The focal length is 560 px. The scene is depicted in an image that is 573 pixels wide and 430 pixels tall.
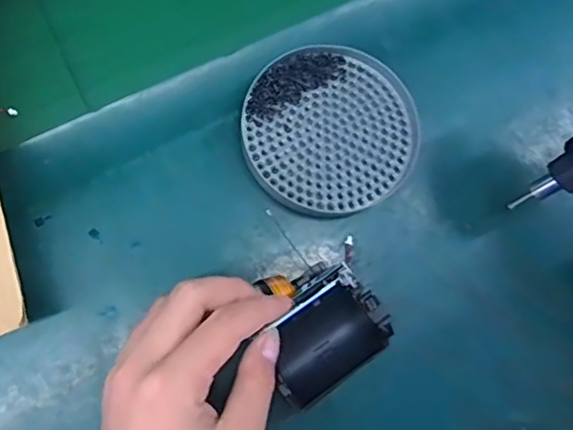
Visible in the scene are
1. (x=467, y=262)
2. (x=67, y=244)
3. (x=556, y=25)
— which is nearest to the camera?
(x=67, y=244)

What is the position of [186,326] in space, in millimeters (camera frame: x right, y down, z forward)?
(-53, 57, 294)

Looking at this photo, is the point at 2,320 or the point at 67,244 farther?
the point at 67,244

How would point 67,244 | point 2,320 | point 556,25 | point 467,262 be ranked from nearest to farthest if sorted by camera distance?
1. point 2,320
2. point 67,244
3. point 467,262
4. point 556,25

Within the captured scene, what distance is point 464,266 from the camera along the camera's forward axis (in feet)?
1.286

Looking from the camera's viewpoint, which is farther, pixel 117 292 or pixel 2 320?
pixel 117 292

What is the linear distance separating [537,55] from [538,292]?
17.0cm

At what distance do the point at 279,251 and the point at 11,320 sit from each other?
0.554 feet

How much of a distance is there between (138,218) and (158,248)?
0.024 metres

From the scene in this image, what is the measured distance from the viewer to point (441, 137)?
40.8cm

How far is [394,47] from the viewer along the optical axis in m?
0.410

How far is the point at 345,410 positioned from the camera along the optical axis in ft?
1.209

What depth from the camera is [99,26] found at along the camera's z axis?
0.396 m

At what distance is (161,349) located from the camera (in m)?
0.282

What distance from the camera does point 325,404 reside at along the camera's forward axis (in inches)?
14.42

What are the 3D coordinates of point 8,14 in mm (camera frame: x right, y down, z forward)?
(-212, -153, 384)

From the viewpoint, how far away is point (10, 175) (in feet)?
1.139

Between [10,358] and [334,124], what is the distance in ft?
0.832

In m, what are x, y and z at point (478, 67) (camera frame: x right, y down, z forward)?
(0.135, -0.108, 0.421)

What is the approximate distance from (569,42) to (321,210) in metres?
0.231

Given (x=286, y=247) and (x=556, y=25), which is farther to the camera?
(x=556, y=25)

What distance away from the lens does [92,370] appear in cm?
34.3

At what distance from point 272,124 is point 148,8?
0.466 feet
